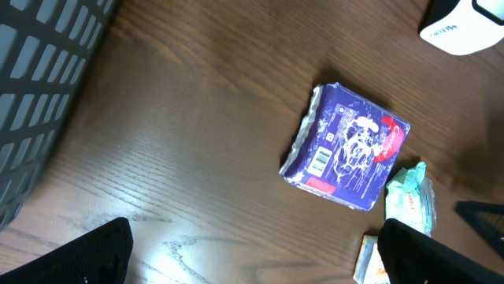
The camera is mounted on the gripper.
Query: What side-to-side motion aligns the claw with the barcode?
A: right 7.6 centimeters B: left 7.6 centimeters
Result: A
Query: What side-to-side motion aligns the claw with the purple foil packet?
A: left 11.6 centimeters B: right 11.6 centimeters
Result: B
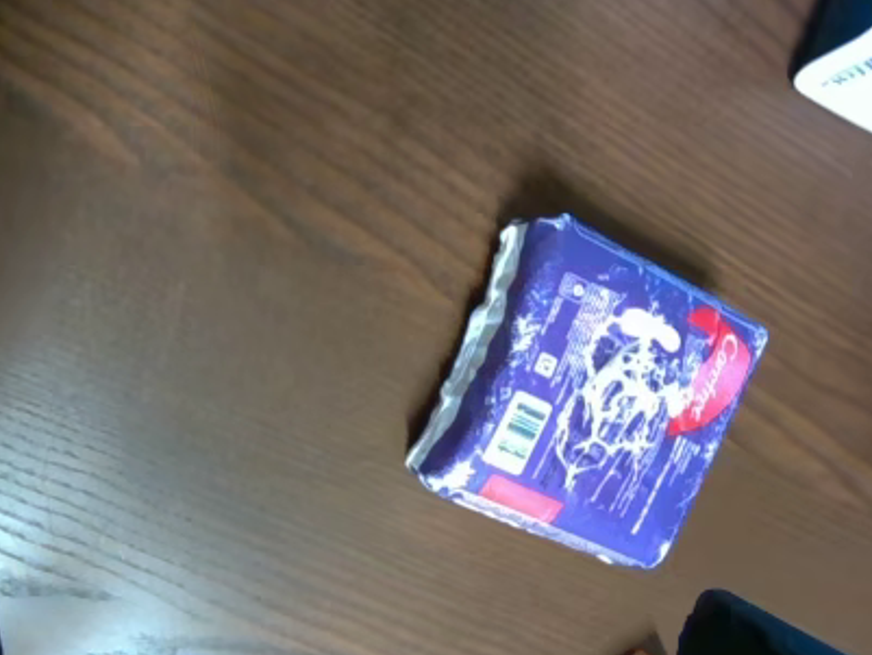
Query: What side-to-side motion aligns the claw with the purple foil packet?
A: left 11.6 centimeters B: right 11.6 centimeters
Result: B
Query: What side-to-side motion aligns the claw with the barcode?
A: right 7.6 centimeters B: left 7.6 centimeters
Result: A
